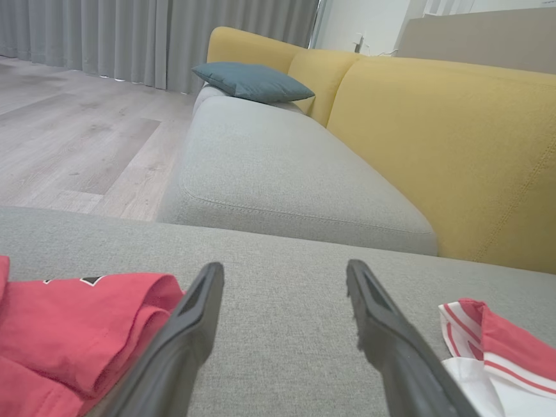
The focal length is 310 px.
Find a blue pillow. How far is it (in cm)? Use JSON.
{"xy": [253, 82], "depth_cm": 147.8}
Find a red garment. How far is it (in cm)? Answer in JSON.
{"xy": [2, 354], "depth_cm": 15.5}
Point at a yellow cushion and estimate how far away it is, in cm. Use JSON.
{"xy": [514, 149], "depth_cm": 56.5}
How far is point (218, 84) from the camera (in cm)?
153.0
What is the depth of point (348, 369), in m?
0.225
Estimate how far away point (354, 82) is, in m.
1.295
